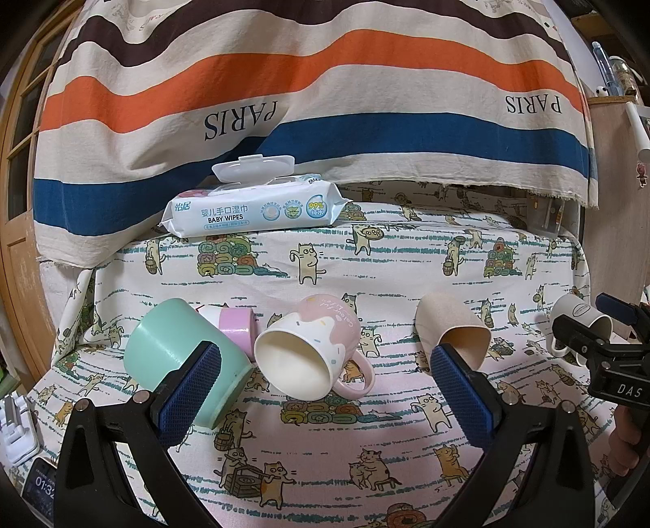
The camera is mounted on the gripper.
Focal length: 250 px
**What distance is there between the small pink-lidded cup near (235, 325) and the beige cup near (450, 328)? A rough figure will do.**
0.23 meters

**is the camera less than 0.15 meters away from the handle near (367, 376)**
no

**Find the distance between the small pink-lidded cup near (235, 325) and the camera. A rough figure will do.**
0.26 meters

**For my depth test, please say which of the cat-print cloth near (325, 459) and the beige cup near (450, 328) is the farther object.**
the beige cup

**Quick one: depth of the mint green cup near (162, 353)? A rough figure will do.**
0.15 meters

